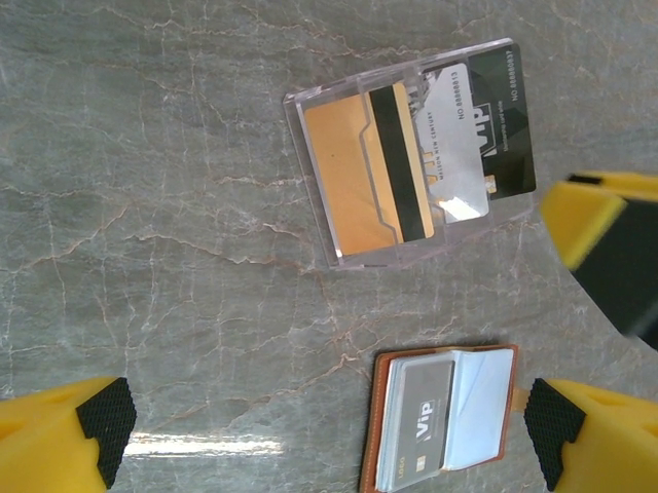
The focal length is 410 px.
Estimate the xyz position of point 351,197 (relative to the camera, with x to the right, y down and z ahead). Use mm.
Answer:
(15, -28, 229)

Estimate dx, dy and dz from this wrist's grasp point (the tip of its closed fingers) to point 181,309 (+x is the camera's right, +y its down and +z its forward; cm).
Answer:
(-7.3, -0.3, 11.0)

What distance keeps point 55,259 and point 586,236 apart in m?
0.223

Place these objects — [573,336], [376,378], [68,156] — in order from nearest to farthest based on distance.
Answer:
[68,156] < [376,378] < [573,336]

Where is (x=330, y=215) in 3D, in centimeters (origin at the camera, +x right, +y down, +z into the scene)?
(0.4, -1.9, 23.5)

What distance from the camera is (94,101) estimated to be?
0.570 feet

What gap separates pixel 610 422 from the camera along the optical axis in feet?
0.224

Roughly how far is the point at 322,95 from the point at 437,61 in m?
0.064

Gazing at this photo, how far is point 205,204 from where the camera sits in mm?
204

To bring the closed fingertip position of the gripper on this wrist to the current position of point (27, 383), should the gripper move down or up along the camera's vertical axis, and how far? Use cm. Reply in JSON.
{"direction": "down", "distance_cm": 2.3}

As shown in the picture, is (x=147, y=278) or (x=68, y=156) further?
(x=147, y=278)

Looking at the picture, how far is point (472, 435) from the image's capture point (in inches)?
12.96

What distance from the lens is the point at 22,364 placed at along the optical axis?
169 millimetres

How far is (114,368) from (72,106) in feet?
0.389

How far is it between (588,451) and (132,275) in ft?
0.597

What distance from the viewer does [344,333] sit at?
0.858ft

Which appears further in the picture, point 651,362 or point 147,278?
point 651,362

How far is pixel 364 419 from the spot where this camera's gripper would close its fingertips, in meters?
0.205

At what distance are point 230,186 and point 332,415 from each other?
0.526ft

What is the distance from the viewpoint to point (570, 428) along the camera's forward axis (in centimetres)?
7.8

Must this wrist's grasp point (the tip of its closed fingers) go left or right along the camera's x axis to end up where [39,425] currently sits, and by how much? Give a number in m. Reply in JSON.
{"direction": "left", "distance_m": 0.049}

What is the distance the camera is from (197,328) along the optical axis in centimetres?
20.9

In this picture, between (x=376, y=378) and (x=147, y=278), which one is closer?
(x=147, y=278)

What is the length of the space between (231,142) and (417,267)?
0.159 m

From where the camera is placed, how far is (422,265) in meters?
0.295

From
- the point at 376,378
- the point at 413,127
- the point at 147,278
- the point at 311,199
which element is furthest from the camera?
the point at 376,378

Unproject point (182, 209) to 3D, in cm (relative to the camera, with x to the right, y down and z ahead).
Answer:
(-7.0, -1.9, 19.9)
